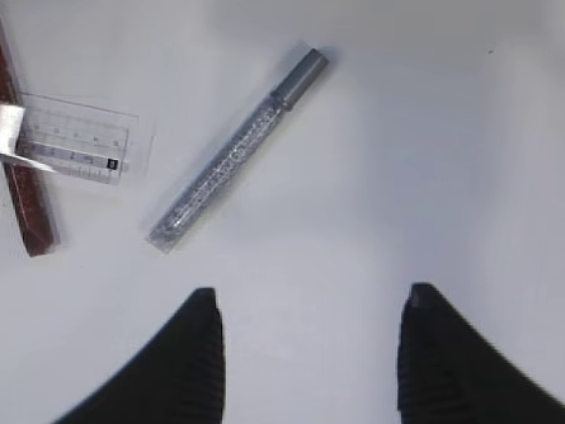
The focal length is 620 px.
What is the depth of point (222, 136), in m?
0.323
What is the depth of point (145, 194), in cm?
32.5
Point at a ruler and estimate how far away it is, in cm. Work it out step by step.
Location: (76, 140)
Edge pixels: (14, 163), (28, 94)
Size in the image = sqrt((28 - 14)^2 + (163 - 94)^2) = 70 px
Real size ≈ 3.6 cm
Depth = focal length * real size / size in the image = 620 * 3.6 / 70 = 31.9 cm
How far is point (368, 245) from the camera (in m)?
0.325
